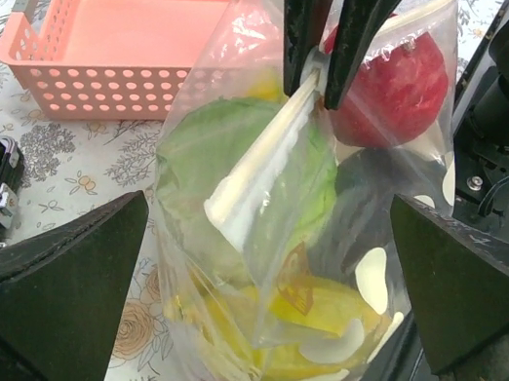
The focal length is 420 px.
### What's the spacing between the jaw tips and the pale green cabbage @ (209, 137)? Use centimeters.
5.3

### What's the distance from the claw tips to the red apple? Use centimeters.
7.6

